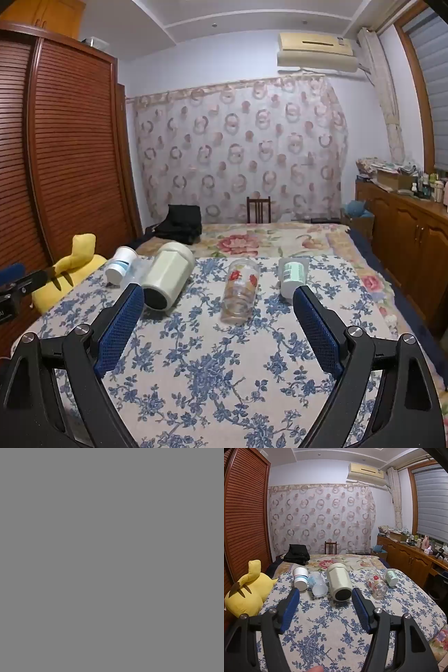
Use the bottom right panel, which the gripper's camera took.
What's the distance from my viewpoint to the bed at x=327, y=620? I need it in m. 0.26
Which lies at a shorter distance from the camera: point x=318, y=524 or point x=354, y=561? point x=354, y=561
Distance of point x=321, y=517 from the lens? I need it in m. 2.01
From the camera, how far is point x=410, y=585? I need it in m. 0.42
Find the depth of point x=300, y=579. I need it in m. 0.36
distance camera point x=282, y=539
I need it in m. 2.01
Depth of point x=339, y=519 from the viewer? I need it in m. 2.07
